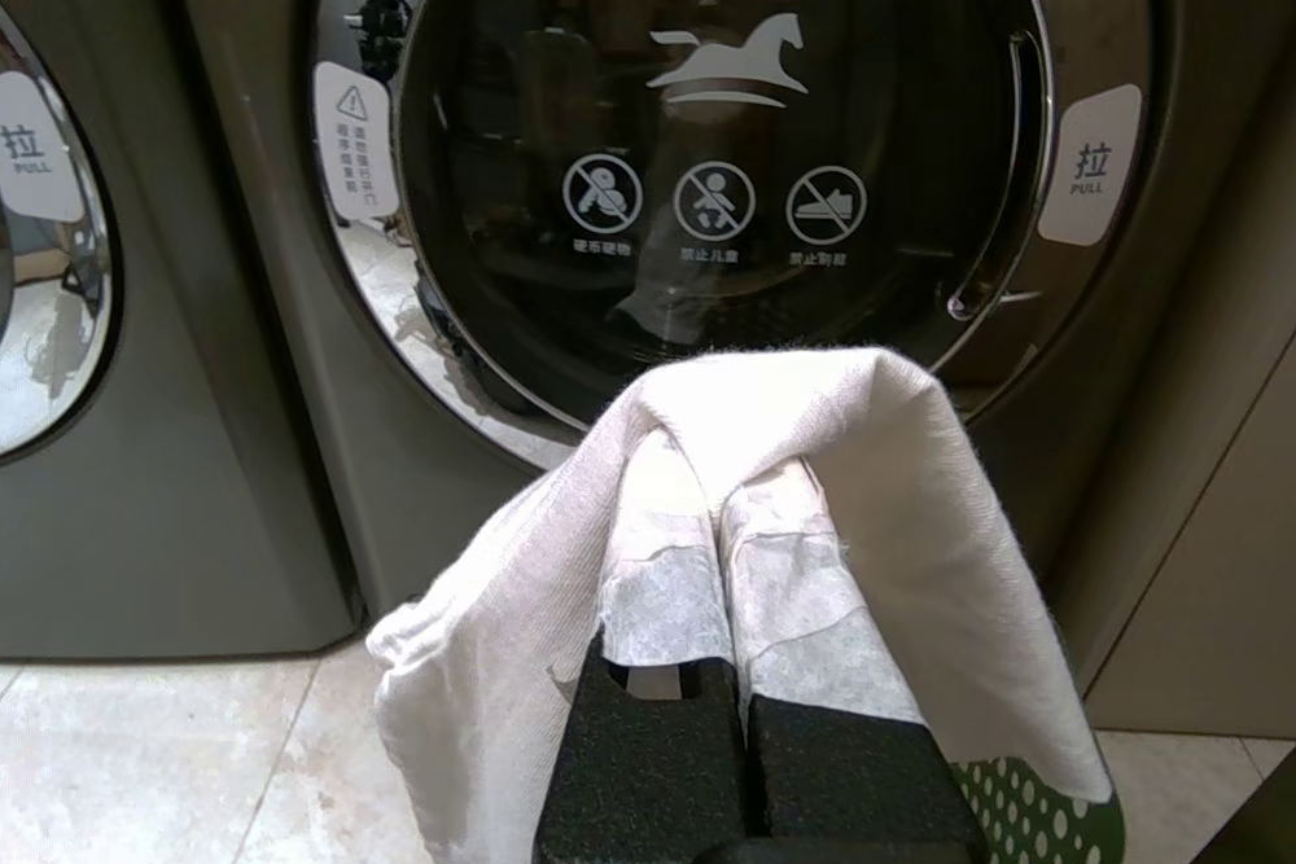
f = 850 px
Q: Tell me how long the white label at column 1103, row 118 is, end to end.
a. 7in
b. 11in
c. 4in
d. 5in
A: c
